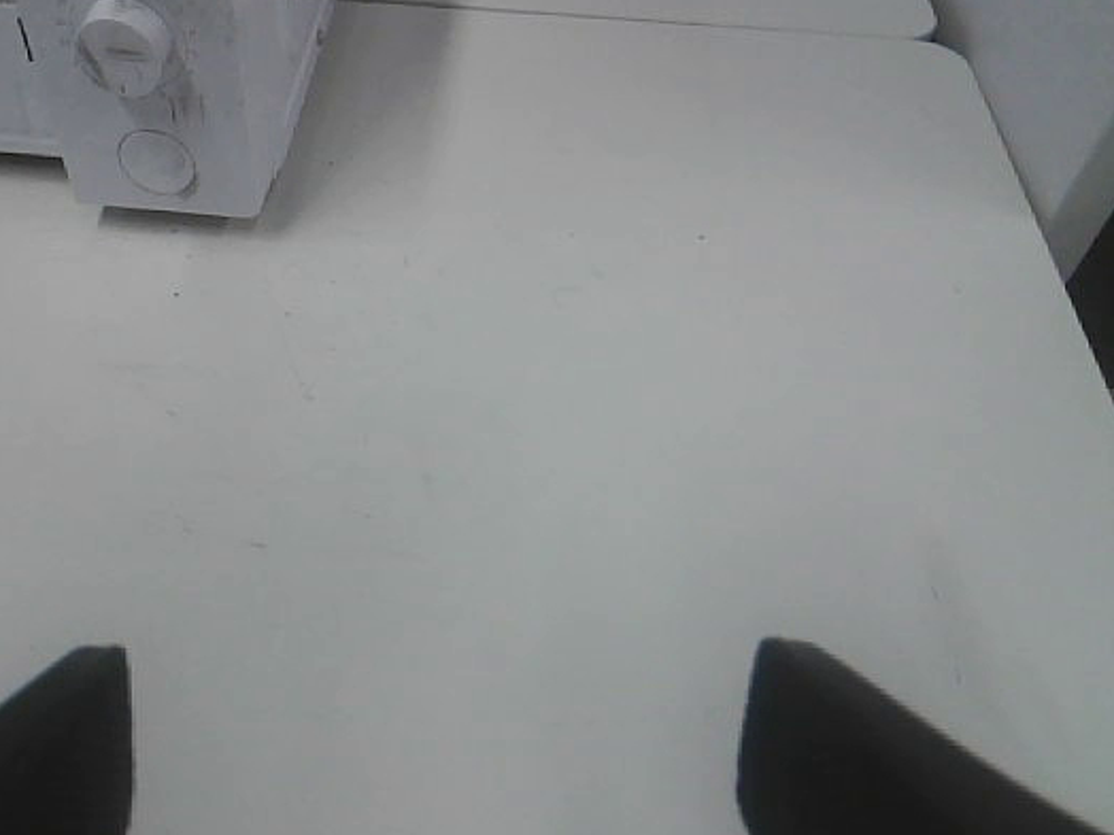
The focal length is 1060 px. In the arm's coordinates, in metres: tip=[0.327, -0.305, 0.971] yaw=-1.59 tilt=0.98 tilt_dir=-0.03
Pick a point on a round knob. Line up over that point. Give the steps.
Round knob: at (124, 49)
Spot straight below the gripper: below the image
Gap right in the image ≈ -0.121 m
Gap up in the image ≈ 0.342 m
Image right, in the arm's axes = (cos(yaw), sin(yaw)) = (cos(-1.59), sin(-1.59)) = (-0.019, -1.000)
Image up, in the arm's axes = (-sin(yaw), cos(yaw)) = (1.000, -0.019)
Move = gap right × image right + gap up × image up = -0.121 × (-0.019, -1.000) + 0.342 × (1.000, -0.019) = (0.344, 0.115) m
New position = tip + move = (0.327, -0.305) + (0.344, 0.115) = (0.671, -0.190) m
Length of the move = √(0.344² + 0.115²) = 0.363 m
Lined up before moving (within 0.02 m)? 0.363 ≥ 0.02, so no
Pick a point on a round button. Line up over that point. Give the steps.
Round button: at (156, 160)
Spot straight below the gripper: below the image
Gap right in the image ≈ -0.121 m
Gap up in the image ≈ 0.353 m
Image right, in the arm's axes = (cos(yaw), sin(yaw)) = (cos(-1.59), sin(-1.59)) = (-0.019, -1.000)
Image up, in the arm's axes = (-sin(yaw), cos(yaw)) = (1.000, -0.019)
Move = gap right × image right + gap up × image up = -0.121 × (-0.019, -1.000) + 0.353 × (1.000, -0.019) = (0.355, 0.114) m
New position = tip + move = (0.327, -0.305) + (0.355, 0.114) = (0.682, -0.191) m
Length of the move = √(0.355² + 0.114²) = 0.373 m
Lined up before moving (within 0.02 m)? 0.373 ≥ 0.02, so no
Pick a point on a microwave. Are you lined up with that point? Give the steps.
Microwave: at (156, 81)
Spot straight below the gripper: below the image
Gap right in the image ≈ -0.111 m
Gap up in the image ≈ 0.340 m
Image right, in the arm's axes = (cos(yaw), sin(yaw)) = (cos(-1.59), sin(-1.59)) = (-0.019, -1.000)
Image up, in the arm's axes = (-sin(yaw), cos(yaw)) = (1.000, -0.019)
Move = gap right × image right + gap up × image up = -0.111 × (-0.019, -1.000) + 0.340 × (1.000, -0.019) = (0.342, 0.105) m
New position = tip + move = (0.327, -0.305) + (0.342, 0.105) = (0.669, -0.200) m
Length of the move = √(0.342² + 0.105²) = 0.358 m
Lined up (within 0.02 m)? 0.358 ≥ 0.02, so no
